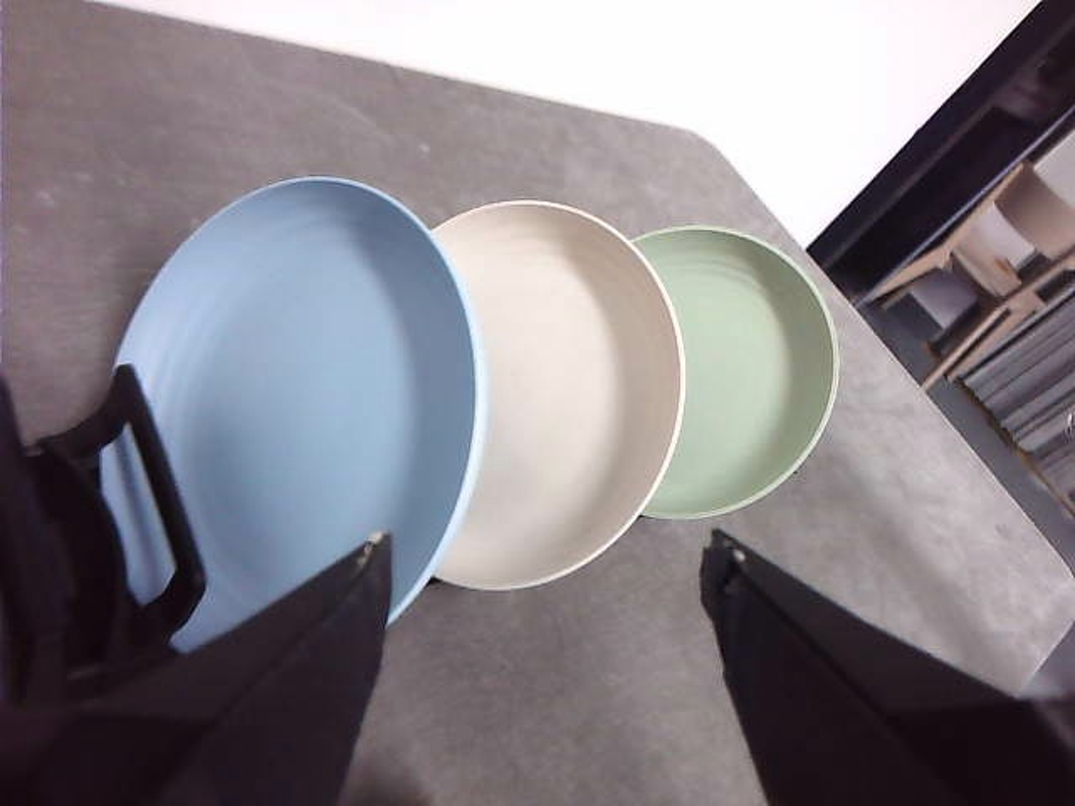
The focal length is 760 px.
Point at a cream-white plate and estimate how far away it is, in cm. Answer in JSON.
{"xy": [561, 387], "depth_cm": 39.9}
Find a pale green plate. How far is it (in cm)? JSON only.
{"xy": [741, 361], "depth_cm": 51.5}
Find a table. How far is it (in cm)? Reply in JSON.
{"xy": [202, 120], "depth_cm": 57.3}
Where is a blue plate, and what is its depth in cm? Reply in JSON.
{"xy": [294, 393], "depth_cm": 34.6}
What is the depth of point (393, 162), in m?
0.668
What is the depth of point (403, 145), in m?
0.694
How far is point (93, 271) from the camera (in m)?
0.439
